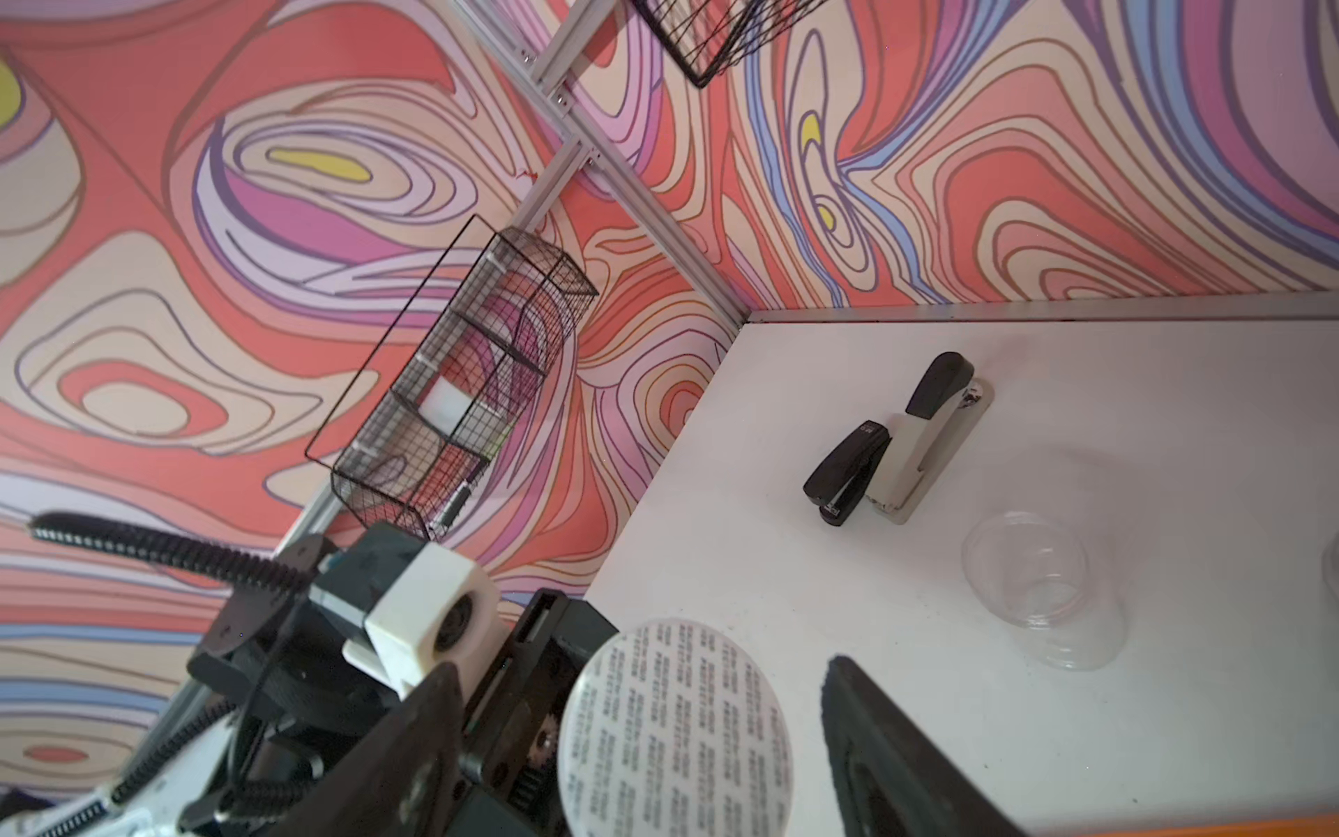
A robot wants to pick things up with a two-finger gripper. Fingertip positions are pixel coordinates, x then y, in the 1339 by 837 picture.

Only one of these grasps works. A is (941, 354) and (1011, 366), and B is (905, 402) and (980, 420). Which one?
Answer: B

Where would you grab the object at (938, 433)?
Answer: [[896, 417], [978, 426]]

